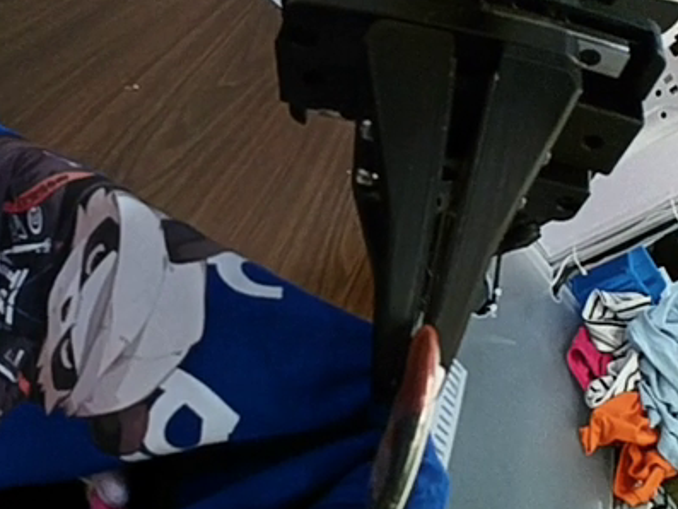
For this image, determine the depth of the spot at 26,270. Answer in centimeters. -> 20.0 cm
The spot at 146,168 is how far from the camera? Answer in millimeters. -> 414 mm
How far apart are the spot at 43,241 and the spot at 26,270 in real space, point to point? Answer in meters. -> 0.015 m
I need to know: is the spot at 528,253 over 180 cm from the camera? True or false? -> false
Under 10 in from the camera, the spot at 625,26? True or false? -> true
